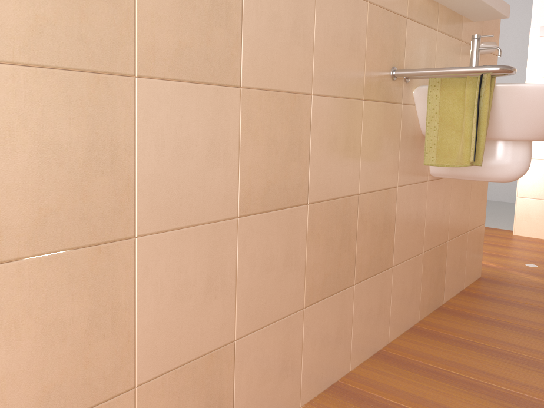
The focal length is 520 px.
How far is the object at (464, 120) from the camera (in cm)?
158.9
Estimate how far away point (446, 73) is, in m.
1.512
